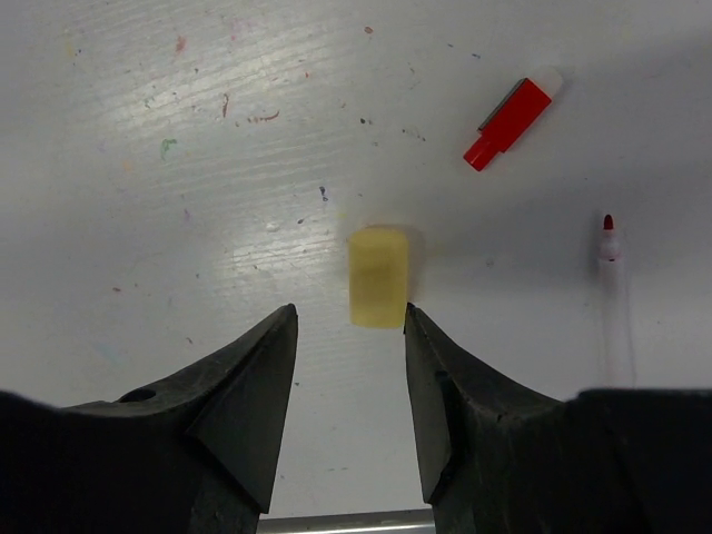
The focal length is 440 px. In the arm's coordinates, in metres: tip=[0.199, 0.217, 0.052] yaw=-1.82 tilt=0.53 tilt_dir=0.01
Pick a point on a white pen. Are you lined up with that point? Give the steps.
White pen: at (619, 356)
Going straight down, the gripper lands at: (364, 283)
Gap right in the picture ~ 0.110 m
Gap up in the picture ~ -0.035 m
Picture right, in the arm's axes = (cos(yaw), sin(yaw)) = (cos(-1.82), sin(-1.82)) = (-0.247, -0.969)
Picture up, in the arm's axes = (-sin(yaw), cos(yaw)) = (0.969, -0.247)
Move = gap right * picture right + gap up * picture up = 0.110 * (-0.247, -0.969) + (-0.035) * (0.969, -0.247) = (-0.061, -0.098) m
Goal = tip + move = (0.199, 0.217) + (-0.061, -0.098) = (0.138, 0.119) m
Distance to move = sqrt((-0.061)**2 + (-0.098)**2) = 0.115 m
Lined up (within 0.02 m)? 0.115 >= 0.02, so no
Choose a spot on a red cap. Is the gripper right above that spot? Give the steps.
Red cap: at (520, 108)
Going straight down, the gripper lands at: (364, 283)
Gap right in the picture ~ 0.053 m
Gap up in the picture ~ 0.067 m
Picture right, in the arm's axes = (cos(yaw), sin(yaw)) = (cos(-1.82), sin(-1.82)) = (-0.247, -0.969)
Picture up, in the arm's axes = (-sin(yaw), cos(yaw)) = (0.969, -0.247)
Move = gap right * picture right + gap up * picture up = 0.053 * (-0.247, -0.969) + 0.067 * (0.969, -0.247) = (0.052, -0.068) m
Goal = tip + move = (0.199, 0.217) + (0.052, -0.068) = (0.251, 0.149) m
Distance to move = sqrt(0.052**2 + (-0.068)**2) = 0.086 m
Lined up (within 0.02 m)? 0.086 >= 0.02, so no
